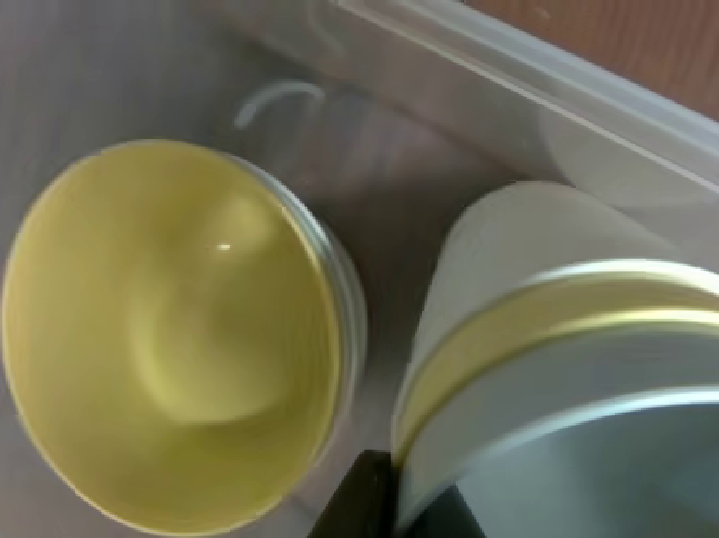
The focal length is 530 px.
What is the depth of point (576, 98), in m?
0.177
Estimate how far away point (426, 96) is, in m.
0.191
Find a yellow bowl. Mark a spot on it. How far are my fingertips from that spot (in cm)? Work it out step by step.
Where the fingertips would meet: pixel (384, 478), depth ~ 9.5 cm
Yellow bowl: pixel (171, 349), depth ~ 21.2 cm
Forward = object depth - fingertip depth = 21.2 - 9.5 = 11.7 cm
Right of the fingertips ~ -8.7 cm
Down from the fingertips ~ -1.1 cm
Total distance = sqrt(forward**2 + right**2 + down**2) = sqrt(11.7**2 + (-8.7)**2 + (-1.1)**2) = 14.6 cm
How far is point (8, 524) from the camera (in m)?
0.274
